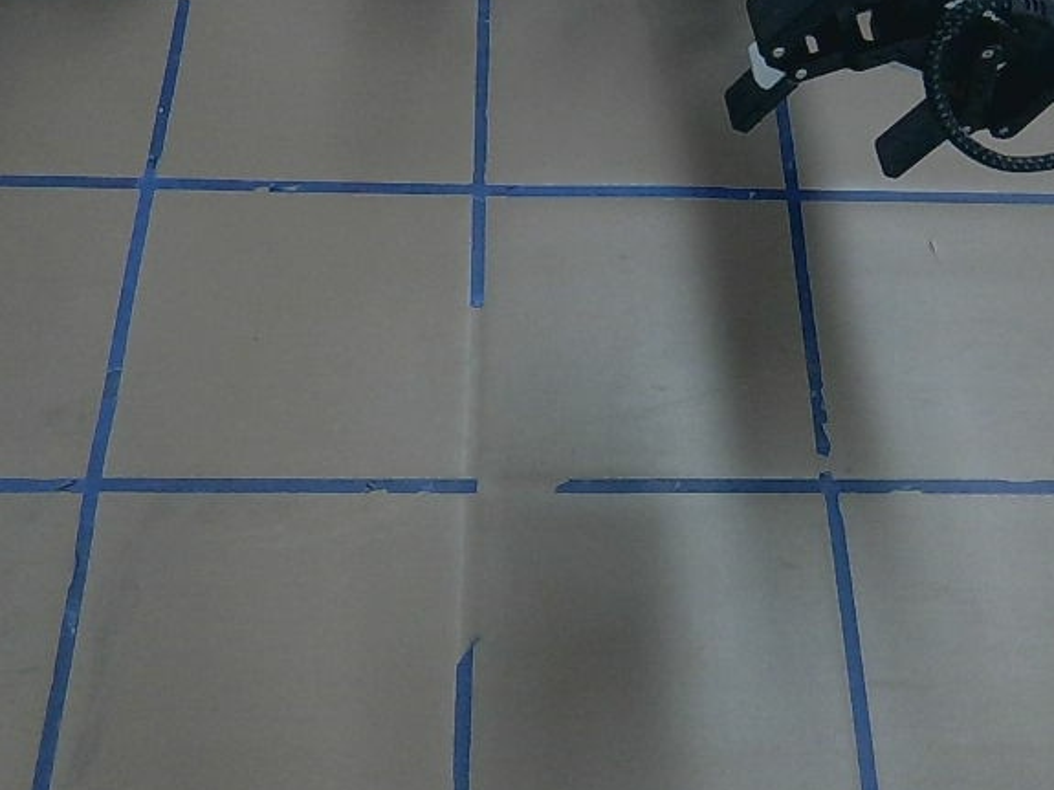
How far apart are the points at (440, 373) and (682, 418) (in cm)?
17.1
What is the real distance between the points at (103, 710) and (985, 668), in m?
0.55
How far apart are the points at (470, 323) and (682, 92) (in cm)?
27.2
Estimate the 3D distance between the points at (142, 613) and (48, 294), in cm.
25.0
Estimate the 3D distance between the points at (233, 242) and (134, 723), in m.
0.34
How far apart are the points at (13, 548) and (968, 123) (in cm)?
63.5
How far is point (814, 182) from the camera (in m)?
0.98
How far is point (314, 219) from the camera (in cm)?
94.8
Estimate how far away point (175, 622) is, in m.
0.80
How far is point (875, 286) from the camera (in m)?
0.94
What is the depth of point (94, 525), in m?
0.83
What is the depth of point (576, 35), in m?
1.05
